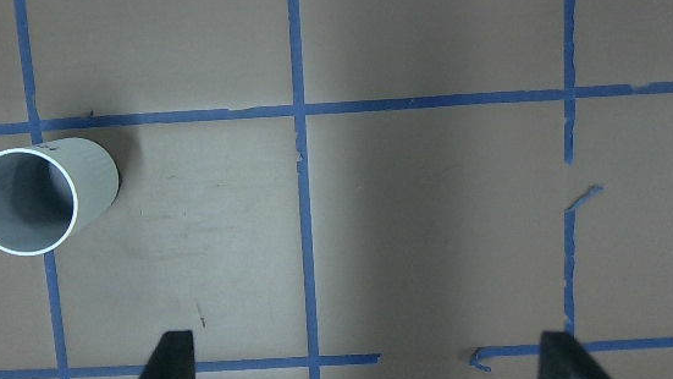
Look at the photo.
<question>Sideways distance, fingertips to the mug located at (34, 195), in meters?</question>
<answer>left 0.265</answer>
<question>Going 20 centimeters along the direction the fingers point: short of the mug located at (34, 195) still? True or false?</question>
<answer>True</answer>
